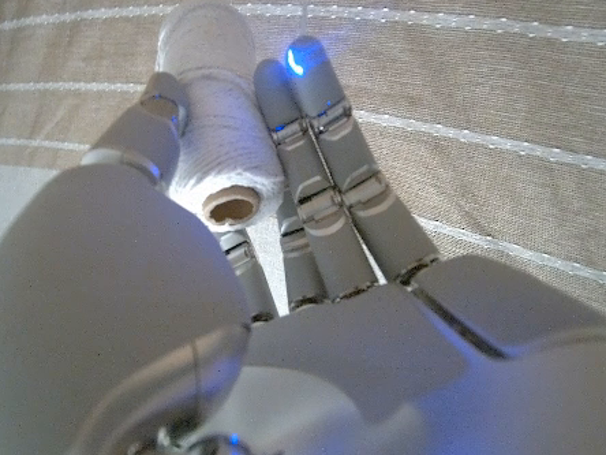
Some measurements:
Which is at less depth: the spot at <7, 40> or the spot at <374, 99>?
the spot at <374, 99>
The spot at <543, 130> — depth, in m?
0.391 m
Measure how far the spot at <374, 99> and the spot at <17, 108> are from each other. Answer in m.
0.743 m
